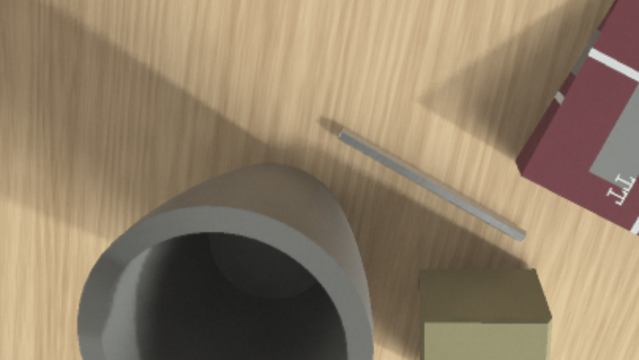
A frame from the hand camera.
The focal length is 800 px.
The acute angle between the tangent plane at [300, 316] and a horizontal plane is 79 degrees.
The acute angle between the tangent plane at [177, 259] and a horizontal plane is 80 degrees.
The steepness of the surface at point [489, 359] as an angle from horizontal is 0 degrees.
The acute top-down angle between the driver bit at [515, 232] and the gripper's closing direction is 27 degrees.
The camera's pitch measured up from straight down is 18 degrees.
